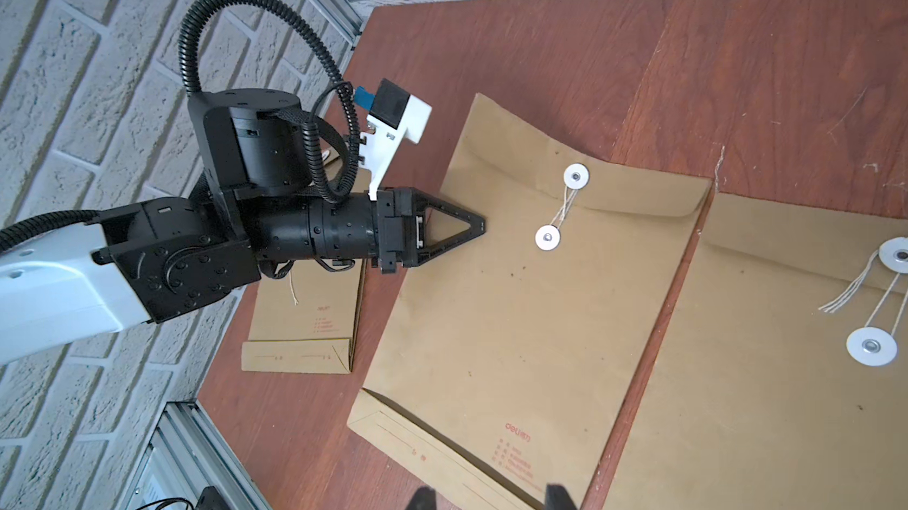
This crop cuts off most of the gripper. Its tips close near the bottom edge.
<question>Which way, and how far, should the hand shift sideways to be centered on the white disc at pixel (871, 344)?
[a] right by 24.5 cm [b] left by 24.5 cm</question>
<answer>a</answer>
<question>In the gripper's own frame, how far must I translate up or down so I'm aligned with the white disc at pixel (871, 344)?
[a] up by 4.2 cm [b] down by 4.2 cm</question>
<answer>b</answer>
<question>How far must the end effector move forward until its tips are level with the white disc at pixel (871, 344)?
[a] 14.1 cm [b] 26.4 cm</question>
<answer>a</answer>
